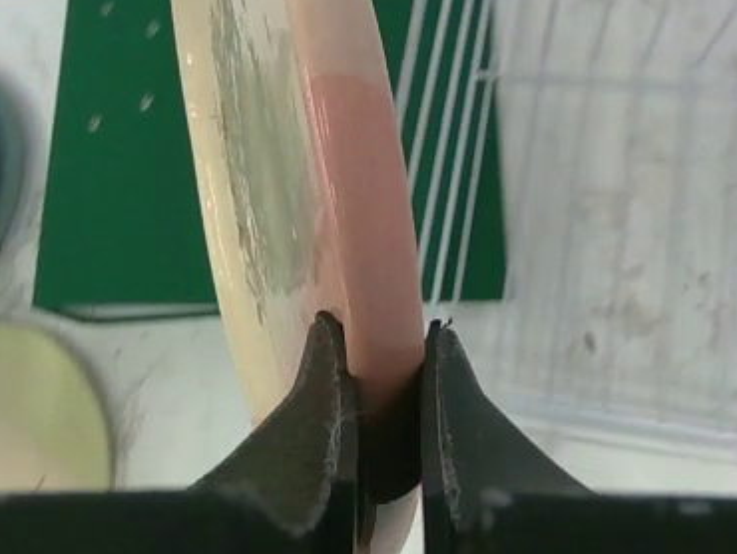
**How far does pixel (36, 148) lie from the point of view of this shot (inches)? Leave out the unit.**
23

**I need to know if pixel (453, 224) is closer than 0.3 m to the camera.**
No.

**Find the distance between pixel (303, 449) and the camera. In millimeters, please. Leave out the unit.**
90

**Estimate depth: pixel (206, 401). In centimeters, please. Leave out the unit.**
51

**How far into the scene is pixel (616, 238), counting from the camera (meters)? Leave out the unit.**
0.46

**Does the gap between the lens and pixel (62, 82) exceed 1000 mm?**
No.

